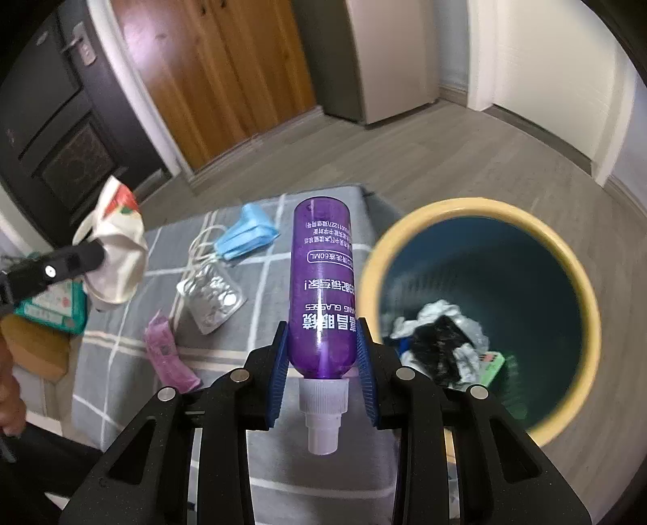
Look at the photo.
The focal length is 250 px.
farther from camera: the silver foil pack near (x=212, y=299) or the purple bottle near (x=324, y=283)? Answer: silver foil pack
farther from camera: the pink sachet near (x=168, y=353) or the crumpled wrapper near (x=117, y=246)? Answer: pink sachet
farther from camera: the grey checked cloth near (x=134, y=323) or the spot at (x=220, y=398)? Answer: grey checked cloth near (x=134, y=323)
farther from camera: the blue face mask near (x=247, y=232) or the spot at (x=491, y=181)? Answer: spot at (x=491, y=181)
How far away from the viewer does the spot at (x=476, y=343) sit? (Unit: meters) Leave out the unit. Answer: 0.333
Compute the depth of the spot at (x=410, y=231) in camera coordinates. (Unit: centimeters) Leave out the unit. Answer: 23.4
